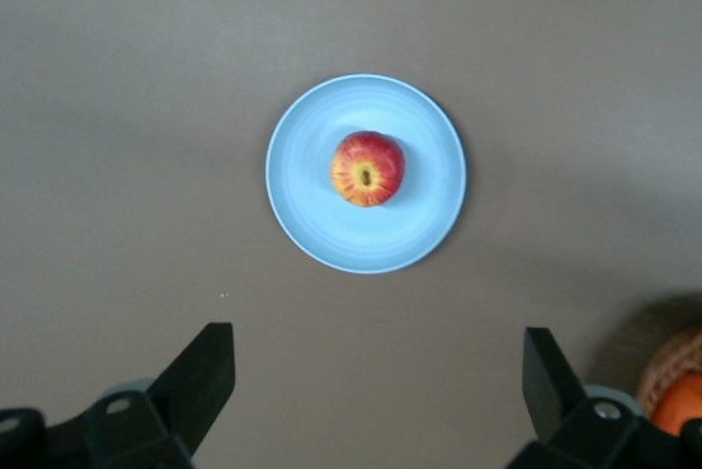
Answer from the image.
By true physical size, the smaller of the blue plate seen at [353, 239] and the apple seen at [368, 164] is the apple.
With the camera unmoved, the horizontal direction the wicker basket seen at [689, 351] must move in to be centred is left.
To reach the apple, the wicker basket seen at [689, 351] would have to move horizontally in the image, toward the left.
